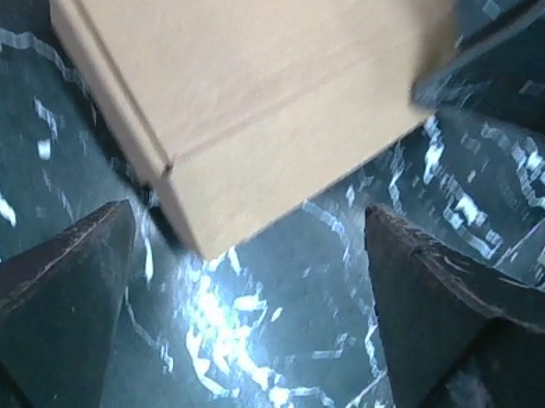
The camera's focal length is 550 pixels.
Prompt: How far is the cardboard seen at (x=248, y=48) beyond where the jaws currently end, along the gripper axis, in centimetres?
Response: About 10.7 cm.

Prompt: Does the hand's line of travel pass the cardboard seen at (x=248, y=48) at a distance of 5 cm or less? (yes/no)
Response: Yes

